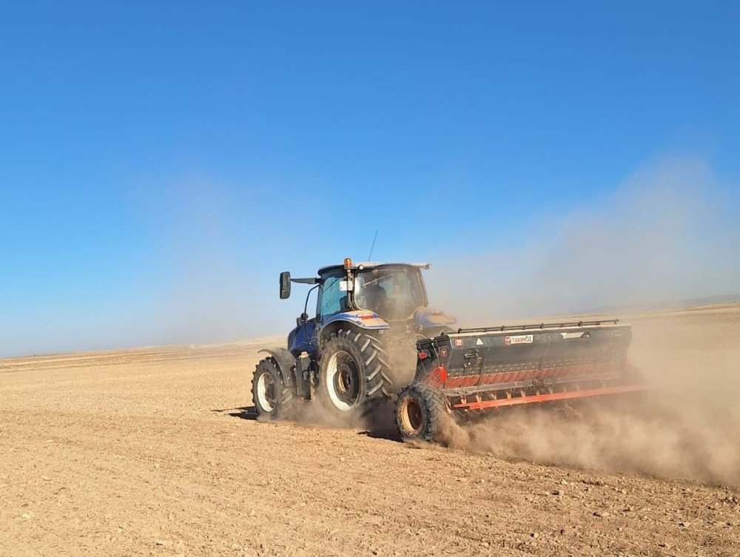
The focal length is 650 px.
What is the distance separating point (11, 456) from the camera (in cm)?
809

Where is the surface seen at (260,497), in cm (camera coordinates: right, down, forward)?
(-94, 188, 559)

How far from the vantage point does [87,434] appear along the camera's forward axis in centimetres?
967

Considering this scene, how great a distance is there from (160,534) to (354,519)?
55.0 inches

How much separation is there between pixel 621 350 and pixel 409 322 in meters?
2.99

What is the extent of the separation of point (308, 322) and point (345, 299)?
51.7 inches

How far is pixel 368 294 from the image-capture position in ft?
32.2

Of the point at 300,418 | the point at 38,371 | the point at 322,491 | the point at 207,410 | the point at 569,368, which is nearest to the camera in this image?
the point at 322,491

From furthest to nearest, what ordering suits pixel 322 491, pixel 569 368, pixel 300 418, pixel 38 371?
pixel 38 371 > pixel 300 418 > pixel 569 368 > pixel 322 491

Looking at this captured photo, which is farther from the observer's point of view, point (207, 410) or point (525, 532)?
point (207, 410)

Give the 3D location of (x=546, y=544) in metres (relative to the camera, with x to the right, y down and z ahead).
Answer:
(1.11, 1.68, 4.12)

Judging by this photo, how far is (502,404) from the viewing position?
7.68 m

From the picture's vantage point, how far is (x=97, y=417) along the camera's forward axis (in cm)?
1189

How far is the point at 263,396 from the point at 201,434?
65.7 inches

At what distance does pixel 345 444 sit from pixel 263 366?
312 centimetres

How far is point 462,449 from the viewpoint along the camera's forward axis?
7312mm

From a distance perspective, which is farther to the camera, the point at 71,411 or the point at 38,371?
the point at 38,371

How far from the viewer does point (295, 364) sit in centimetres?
1027

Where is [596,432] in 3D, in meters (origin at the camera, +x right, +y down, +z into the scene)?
(2.51, 1.71, 7.25)

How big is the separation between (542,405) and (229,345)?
61435 millimetres

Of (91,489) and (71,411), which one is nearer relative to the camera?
(91,489)

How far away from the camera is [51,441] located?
30.3 ft

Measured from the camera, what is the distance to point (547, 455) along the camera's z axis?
6688 mm
